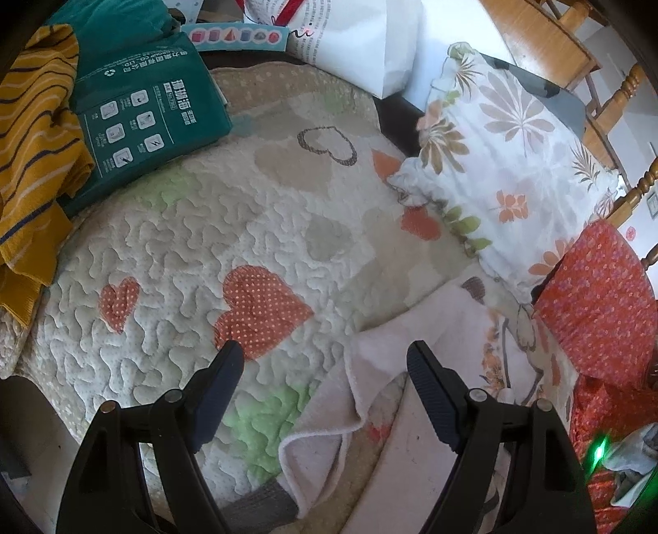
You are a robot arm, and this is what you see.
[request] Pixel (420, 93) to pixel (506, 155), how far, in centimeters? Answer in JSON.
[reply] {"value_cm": 31.5}
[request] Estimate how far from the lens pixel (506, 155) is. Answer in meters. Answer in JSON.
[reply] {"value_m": 0.346}
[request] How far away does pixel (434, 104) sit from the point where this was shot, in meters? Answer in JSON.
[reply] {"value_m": 0.406}
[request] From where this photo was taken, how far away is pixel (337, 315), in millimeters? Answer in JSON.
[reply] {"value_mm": 256}
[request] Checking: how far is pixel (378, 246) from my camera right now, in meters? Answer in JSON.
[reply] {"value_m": 0.330}
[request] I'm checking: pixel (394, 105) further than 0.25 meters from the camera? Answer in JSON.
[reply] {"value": true}
